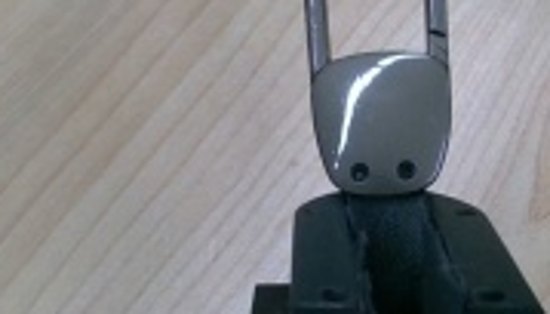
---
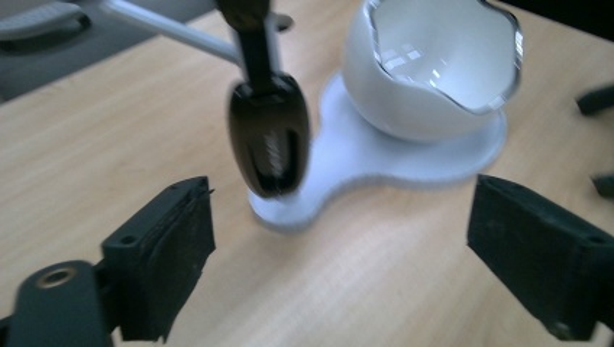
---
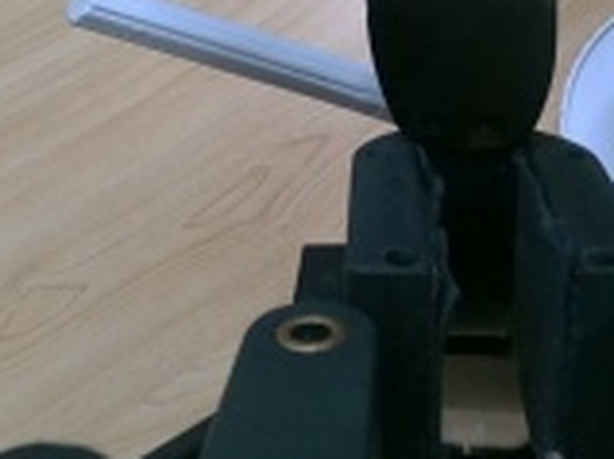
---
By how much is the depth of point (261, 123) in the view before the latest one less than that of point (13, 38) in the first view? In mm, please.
72 mm

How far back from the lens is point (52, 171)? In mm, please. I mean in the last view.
About 322 mm

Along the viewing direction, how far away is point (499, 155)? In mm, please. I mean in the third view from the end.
About 185 mm

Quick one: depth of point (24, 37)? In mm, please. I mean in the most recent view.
About 368 mm

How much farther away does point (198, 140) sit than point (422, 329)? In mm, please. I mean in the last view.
About 239 mm

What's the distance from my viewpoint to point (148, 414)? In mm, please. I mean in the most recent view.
About 262 mm

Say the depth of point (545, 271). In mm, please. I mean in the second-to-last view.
About 70 mm

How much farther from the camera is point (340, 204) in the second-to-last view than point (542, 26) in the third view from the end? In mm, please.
53 mm

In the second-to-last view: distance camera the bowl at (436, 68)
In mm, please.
About 285 mm

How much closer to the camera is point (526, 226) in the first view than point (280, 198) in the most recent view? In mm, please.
122 mm

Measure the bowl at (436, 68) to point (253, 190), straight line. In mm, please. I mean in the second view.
About 208 mm

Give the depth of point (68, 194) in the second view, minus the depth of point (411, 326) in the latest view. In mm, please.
187 mm

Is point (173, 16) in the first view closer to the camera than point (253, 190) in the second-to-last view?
No

